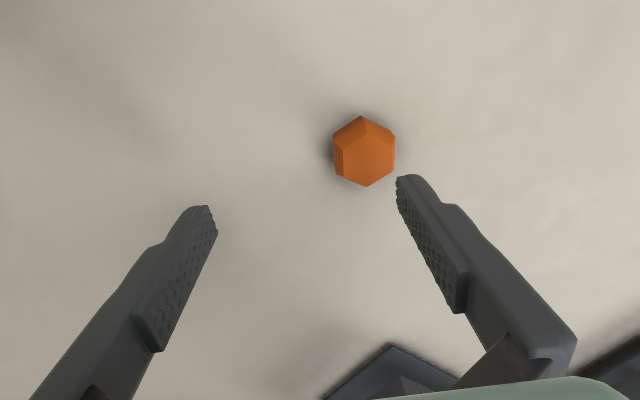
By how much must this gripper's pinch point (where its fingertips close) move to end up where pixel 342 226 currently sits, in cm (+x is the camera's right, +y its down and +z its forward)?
(2.1, 1.4, 6.2)

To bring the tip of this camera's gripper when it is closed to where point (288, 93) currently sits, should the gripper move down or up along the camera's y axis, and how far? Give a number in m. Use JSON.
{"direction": "up", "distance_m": 0.057}

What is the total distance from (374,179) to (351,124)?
0.031 m

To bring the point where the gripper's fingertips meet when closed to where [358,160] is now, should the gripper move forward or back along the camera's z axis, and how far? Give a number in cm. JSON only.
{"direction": "forward", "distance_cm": 1.8}

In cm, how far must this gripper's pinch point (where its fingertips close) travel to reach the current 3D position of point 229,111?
6.9

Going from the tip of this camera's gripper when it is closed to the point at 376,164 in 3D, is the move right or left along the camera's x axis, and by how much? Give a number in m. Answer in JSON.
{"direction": "right", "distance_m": 0.035}

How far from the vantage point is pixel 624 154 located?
0.180 meters

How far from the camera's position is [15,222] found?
0.189 m

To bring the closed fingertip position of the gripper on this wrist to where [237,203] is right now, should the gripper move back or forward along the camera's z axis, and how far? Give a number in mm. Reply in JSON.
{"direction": "forward", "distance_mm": 52}

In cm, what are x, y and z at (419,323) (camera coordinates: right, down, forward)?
(7.8, 9.7, 24.1)

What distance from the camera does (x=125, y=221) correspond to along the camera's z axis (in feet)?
0.625

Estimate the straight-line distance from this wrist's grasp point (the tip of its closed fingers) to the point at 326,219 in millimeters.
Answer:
61

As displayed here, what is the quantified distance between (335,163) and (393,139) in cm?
3.2

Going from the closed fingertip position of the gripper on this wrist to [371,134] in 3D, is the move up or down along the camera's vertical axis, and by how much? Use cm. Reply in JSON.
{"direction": "up", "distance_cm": 3.4}

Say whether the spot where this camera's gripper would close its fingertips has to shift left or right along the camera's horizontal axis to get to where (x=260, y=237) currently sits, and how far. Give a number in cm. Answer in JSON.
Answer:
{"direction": "left", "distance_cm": 3.2}

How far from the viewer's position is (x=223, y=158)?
0.569ft

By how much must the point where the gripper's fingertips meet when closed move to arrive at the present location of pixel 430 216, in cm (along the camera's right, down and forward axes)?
(4.3, 0.3, -3.6)

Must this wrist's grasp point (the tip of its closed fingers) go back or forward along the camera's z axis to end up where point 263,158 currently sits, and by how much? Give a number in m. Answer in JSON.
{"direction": "forward", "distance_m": 0.039}

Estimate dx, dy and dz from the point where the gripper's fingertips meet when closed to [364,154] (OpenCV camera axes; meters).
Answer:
(0.029, -0.025, 0.017)

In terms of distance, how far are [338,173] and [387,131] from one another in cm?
3.3
